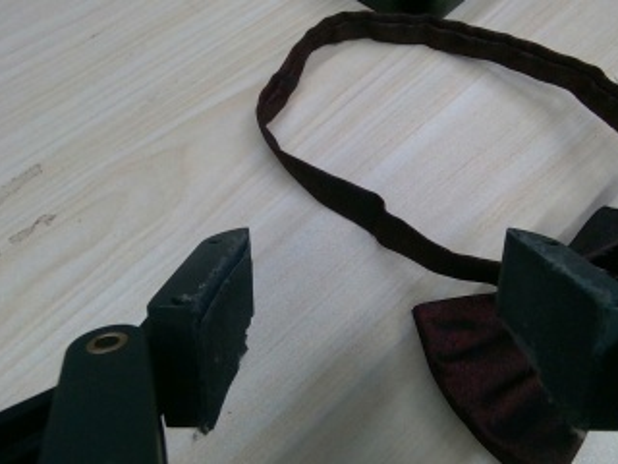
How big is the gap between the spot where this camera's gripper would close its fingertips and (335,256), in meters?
0.040

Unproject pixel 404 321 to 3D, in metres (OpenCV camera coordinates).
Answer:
(0.032, 0.030, 0.137)

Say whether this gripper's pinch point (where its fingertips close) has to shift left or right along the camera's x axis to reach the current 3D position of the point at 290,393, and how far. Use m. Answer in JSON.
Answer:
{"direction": "left", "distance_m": 0.024}

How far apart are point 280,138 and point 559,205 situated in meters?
0.112

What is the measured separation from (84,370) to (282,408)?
8.0cm

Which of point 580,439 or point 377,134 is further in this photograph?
point 377,134

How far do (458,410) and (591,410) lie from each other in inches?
2.20

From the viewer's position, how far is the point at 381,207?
0.482ft

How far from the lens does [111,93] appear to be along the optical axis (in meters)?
0.197

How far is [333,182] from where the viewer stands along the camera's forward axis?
0.155m

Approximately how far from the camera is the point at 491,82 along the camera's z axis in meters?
0.176

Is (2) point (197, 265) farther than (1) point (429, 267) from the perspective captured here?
No

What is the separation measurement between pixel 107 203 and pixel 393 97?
0.126m

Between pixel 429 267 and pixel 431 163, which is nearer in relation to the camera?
pixel 429 267

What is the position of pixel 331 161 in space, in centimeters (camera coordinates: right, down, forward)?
(0.9, -2.8, 16.8)

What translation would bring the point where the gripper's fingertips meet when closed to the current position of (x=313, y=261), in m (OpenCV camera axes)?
(-0.017, 0.004, 0.039)

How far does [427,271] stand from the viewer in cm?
14.4

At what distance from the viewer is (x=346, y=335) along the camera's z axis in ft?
0.452

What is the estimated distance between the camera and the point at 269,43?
0.658ft

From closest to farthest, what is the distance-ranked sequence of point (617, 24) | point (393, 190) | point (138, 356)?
point (138, 356), point (393, 190), point (617, 24)

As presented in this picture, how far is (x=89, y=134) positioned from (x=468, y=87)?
0.545 ft

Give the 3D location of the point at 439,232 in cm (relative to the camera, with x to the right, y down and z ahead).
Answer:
(4.8, 0.0, 14.9)

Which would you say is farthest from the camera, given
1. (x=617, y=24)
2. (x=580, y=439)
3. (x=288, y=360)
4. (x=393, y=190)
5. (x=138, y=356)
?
(x=617, y=24)

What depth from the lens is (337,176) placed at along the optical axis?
15.5cm

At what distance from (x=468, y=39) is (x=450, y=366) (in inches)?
5.49

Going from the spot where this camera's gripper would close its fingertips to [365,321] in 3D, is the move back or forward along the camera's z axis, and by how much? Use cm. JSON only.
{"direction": "forward", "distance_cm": 2.7}

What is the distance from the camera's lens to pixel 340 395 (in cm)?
13.0
